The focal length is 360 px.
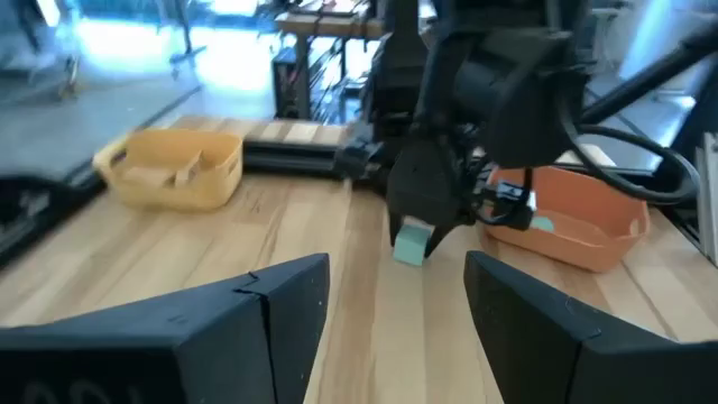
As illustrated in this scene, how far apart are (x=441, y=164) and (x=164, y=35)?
4.82 meters

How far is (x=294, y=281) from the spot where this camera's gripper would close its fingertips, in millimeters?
39

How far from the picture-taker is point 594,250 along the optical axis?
35.5 centimetres

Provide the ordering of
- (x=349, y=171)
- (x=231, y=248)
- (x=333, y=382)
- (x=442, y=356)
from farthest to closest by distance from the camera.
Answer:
1. (x=231, y=248)
2. (x=349, y=171)
3. (x=442, y=356)
4. (x=333, y=382)

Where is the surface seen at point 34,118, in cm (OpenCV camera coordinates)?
(-233.8, -62.1, 255.9)

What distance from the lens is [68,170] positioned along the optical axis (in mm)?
2022

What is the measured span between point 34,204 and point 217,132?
0.710 ft

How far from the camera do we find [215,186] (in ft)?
1.39

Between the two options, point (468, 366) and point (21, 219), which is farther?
point (21, 219)

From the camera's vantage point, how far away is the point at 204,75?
346.6 cm

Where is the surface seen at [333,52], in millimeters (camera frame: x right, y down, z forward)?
(-200, -1056, 2493)

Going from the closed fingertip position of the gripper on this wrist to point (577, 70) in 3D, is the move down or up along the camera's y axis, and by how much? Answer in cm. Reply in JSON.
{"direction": "up", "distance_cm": 9.5}

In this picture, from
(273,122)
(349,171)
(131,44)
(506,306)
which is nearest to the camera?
(506,306)

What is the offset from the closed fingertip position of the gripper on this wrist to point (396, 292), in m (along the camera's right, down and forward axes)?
(0.022, 0.063, 0.235)

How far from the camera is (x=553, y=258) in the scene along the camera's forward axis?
390 mm

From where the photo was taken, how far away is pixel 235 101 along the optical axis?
2947 mm

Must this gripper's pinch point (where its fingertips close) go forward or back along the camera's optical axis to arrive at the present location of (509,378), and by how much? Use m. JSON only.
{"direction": "back", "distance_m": 0.030}

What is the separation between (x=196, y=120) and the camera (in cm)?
65.7

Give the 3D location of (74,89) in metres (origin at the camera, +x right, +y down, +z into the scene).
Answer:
(-2.428, -0.982, 3.028)

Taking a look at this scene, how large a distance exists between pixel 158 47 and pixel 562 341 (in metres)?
4.82

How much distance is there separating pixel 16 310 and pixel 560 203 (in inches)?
22.01

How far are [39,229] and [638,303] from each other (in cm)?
61.3

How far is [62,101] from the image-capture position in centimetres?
282.1

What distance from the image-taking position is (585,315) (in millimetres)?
66

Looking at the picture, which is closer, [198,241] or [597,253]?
[597,253]

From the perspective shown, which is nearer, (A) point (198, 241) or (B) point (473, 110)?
(B) point (473, 110)

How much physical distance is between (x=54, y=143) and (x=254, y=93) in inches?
56.31
